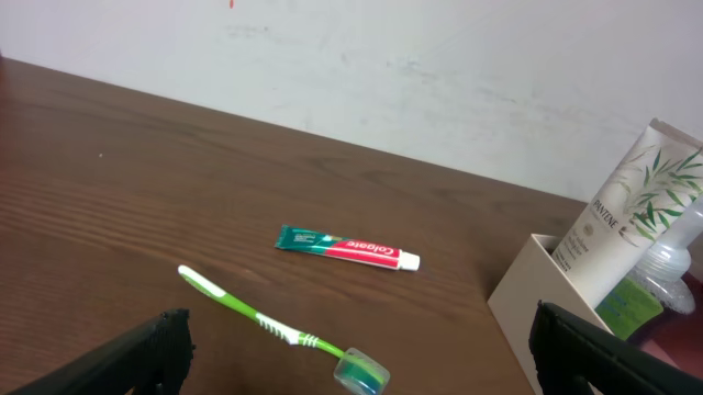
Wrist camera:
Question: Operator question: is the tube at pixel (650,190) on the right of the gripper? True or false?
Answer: true

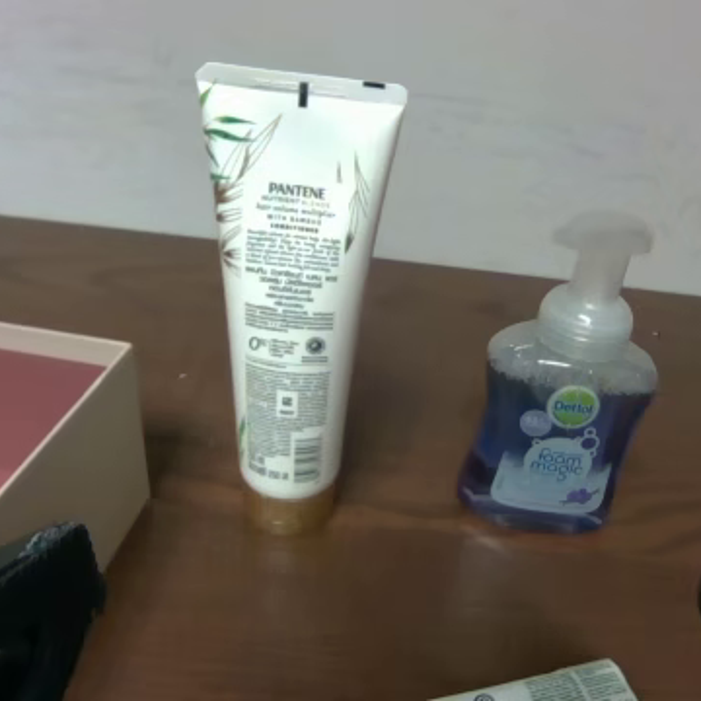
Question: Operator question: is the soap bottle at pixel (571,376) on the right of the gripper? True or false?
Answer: true

